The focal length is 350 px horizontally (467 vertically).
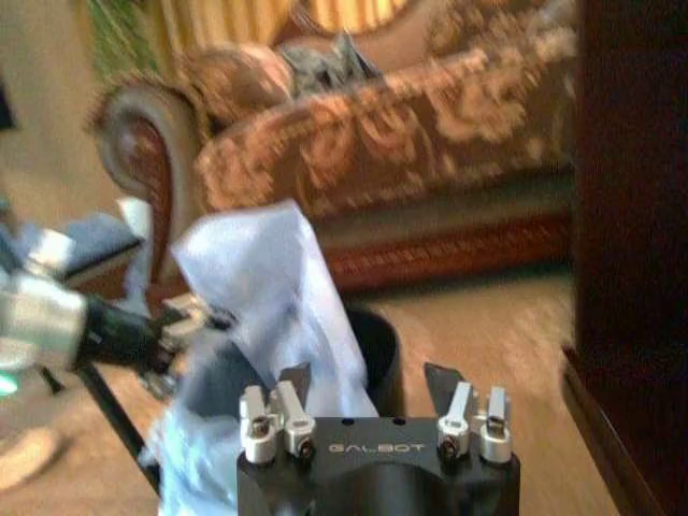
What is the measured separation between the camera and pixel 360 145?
84.0 centimetres

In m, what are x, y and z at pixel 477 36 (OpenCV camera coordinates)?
(0.489, -0.643, 1.305)

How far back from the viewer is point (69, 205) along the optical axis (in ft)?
7.22

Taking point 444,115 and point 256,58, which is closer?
point 444,115

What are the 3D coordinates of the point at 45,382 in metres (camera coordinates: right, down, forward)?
(-0.955, 0.279, 1.099)

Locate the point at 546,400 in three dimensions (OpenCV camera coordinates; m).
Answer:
(0.358, 0.183, 0.626)

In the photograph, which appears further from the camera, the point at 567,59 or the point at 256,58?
the point at 256,58

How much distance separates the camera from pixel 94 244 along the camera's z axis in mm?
1431

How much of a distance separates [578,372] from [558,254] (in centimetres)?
39.7

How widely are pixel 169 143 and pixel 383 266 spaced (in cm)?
66.3

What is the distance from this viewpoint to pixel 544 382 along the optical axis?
0.66 metres

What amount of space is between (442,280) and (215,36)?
7.241 ft

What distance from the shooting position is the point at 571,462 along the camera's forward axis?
0.52 meters

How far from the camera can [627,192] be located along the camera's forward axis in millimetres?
510

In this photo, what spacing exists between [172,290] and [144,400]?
0.910ft

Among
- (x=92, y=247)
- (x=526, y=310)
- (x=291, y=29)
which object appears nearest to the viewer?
(x=526, y=310)

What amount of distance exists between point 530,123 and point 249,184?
672mm

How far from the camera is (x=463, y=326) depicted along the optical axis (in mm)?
873

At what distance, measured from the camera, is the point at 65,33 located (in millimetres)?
2320

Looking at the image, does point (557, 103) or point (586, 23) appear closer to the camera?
point (586, 23)

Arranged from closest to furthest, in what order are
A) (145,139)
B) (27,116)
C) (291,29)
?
(145,139) < (291,29) < (27,116)

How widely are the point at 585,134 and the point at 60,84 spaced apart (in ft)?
9.51

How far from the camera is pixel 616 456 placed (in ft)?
1.48
